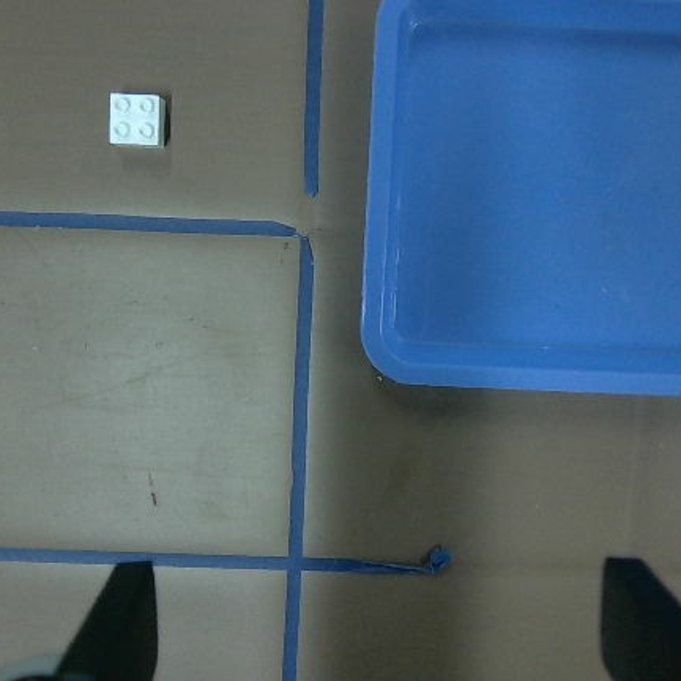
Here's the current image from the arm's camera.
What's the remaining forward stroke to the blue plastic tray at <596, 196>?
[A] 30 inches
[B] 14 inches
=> B
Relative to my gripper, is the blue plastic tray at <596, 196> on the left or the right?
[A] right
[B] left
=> A
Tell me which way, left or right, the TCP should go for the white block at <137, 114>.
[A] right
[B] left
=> B
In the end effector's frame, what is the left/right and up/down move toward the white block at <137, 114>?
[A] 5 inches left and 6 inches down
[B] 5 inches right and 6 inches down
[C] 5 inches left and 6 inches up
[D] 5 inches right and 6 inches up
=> C
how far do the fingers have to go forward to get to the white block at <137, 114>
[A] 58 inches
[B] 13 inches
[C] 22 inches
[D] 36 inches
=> B
